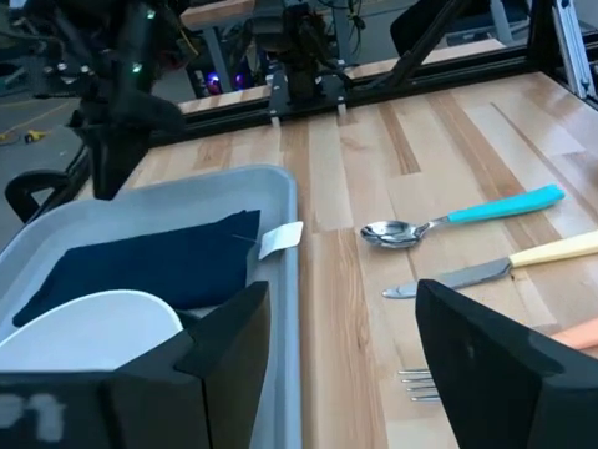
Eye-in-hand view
- Where along the depth axis is the surface at (320, 46), counting from the camera?
- 58.4 cm.
- Hey, which is nearer the camera, the surface at (104, 361) or the surface at (314, 203)?
- The surface at (104, 361).
- What is the Euclidean distance between the surface at (320, 46) and the surface at (587, 181)?
- 38.6 cm.
